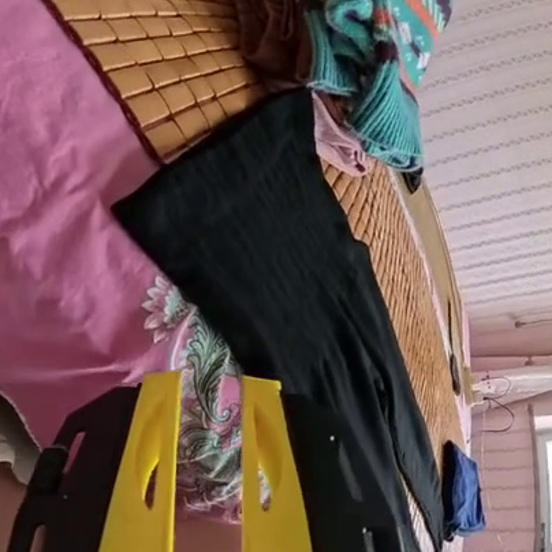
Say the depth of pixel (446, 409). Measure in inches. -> 50.3 in
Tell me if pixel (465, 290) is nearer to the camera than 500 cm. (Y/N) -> Y
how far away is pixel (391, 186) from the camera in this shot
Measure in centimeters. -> 121.2 cm
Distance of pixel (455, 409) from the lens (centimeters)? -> 151.8 cm
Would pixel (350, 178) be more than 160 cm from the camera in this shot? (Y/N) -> N
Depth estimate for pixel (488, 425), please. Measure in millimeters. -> 2567 mm
